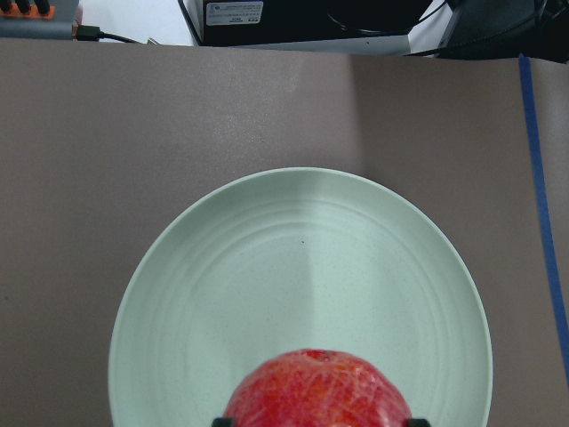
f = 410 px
the spot at pixel (213, 107) depth - 29.5 cm.
closer one (the spot at pixel (81, 121), the spot at pixel (359, 55)) - The spot at pixel (81, 121).
the spot at pixel (491, 155) farther than the spot at pixel (412, 259) by - 4.5 cm.
distance the spot at pixel (359, 55) to the spot at pixel (386, 59) - 2.3 cm.
the spot at pixel (386, 59) z distance from camera - 33.0 cm.
distance from camera to the spot at pixel (44, 56) - 27.9 cm.
measured distance the spot at pixel (491, 155) to the spot at pixel (44, 56) - 34.0 cm.
